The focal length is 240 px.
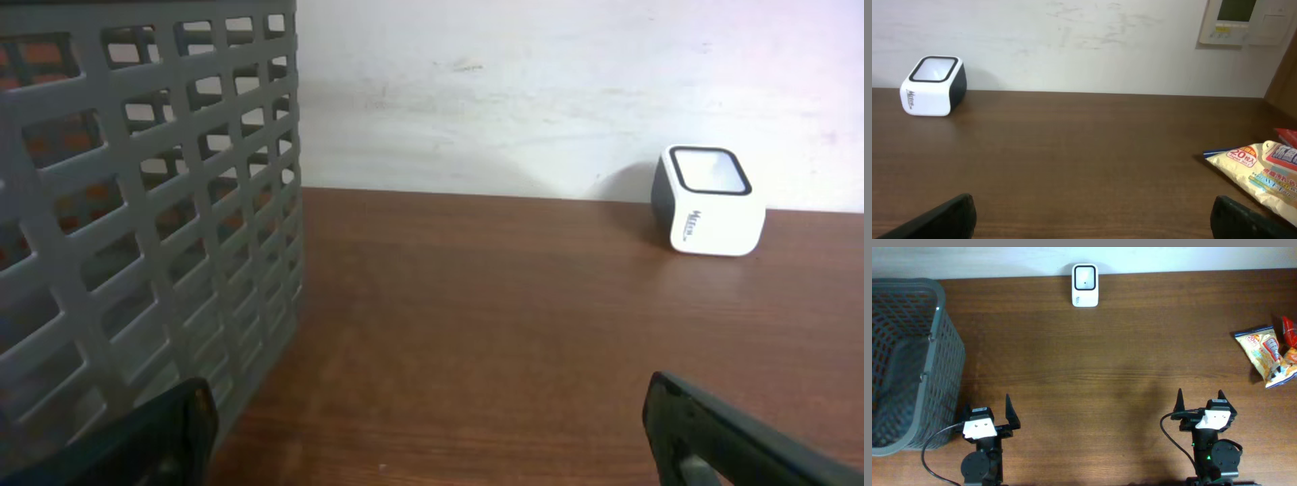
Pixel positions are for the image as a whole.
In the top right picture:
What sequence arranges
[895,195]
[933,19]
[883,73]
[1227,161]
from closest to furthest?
[895,195], [1227,161], [933,19], [883,73]

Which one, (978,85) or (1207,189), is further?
(978,85)

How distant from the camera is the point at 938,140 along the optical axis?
42.3 cm

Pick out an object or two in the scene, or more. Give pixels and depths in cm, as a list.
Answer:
- scanner (933, 85): 46.8 cm
- wall control panel (1243, 14): 55.8 cm

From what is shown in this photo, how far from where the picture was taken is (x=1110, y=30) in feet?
1.854

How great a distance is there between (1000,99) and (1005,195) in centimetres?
30.8

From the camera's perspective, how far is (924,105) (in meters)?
0.477

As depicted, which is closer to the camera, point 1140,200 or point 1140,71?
point 1140,200

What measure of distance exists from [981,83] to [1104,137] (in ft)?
1.161

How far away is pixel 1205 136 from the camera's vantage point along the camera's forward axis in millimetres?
476

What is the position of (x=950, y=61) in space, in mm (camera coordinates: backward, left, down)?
(-525, 286, -123)

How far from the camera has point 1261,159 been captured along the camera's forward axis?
34.6 cm

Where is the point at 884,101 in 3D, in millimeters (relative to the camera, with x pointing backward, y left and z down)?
(-538, 435, -39)

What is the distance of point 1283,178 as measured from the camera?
0.316m

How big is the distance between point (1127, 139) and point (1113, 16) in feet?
0.948

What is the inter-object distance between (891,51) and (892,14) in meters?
0.085

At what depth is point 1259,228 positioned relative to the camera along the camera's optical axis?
0.067 metres

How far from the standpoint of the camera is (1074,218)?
295 millimetres
